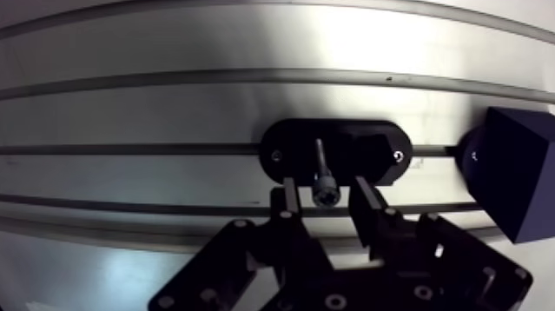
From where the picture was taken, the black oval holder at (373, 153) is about twenty centimetres away.
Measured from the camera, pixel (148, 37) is nineteen centimetres away.
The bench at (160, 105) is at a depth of twenty-one centimetres.
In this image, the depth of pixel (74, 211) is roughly twenty-four centimetres.
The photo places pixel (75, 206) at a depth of twenty-four centimetres.
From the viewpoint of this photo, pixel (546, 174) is sixteen centimetres away.
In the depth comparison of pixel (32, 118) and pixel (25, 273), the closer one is pixel (32, 118).
